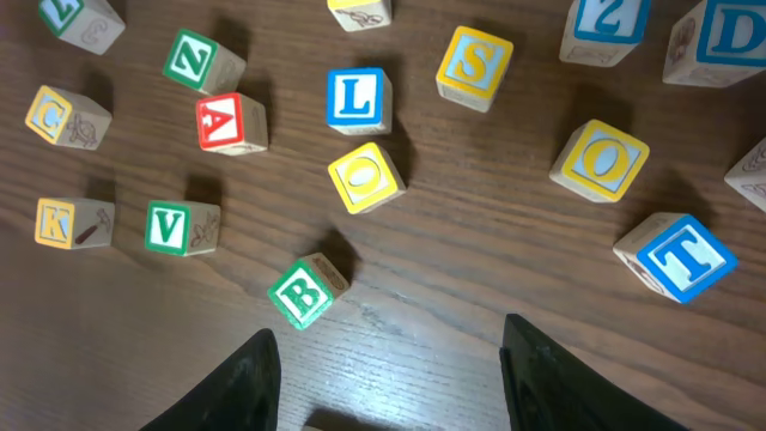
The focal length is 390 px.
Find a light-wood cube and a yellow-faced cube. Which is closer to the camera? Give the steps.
Light-wood cube: pixel (67, 119), depth ~ 24.9 cm
Yellow-faced cube: pixel (365, 177), depth ~ 20.6 cm
Depths: 20.6 < 24.9
Closer: yellow-faced cube
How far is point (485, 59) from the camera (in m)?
0.19
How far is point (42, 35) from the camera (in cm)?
29.1
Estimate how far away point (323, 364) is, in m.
0.24
